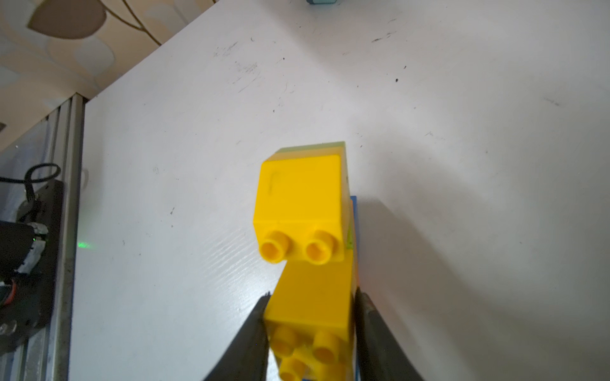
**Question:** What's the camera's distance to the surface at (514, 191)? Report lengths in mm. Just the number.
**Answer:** 151

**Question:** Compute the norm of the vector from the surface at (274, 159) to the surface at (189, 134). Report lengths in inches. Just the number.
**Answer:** 9.1

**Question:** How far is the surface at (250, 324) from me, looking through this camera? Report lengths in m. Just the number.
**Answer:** 0.076

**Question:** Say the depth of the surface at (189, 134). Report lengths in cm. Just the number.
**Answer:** 27.0

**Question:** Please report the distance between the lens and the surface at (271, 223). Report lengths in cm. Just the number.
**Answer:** 7.6

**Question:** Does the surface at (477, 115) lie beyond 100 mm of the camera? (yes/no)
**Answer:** yes

